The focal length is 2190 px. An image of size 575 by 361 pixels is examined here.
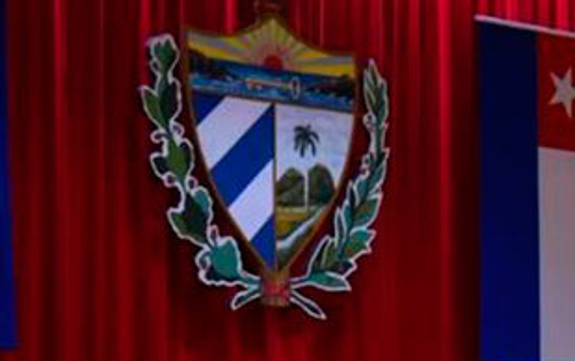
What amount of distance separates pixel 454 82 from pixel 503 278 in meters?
1.57

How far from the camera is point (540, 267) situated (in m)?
17.2

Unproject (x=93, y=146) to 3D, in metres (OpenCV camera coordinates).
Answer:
(-1.30, -0.23, 14.66)

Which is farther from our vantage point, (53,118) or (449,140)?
(449,140)

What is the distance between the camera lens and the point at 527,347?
17.0 metres

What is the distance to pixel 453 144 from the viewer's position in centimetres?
1717

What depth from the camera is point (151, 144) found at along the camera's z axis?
49.2 feet

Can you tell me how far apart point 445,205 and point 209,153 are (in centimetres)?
250

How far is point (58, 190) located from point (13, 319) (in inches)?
42.7

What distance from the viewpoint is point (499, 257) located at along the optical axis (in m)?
17.0

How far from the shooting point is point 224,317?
15.4 m

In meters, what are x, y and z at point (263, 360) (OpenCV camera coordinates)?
(-0.17, 1.28, 15.58)

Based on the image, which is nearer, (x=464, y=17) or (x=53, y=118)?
(x=53, y=118)

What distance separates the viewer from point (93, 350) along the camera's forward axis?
1451cm

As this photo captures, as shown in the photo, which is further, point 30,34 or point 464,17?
point 464,17

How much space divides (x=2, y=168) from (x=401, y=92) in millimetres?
4066

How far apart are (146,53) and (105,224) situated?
123cm

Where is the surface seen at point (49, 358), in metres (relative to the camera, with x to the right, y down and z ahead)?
(-1.55, 1.16, 14.24)

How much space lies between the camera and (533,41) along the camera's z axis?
17.3m

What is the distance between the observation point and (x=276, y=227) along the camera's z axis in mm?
15585

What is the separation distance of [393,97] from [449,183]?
881 millimetres
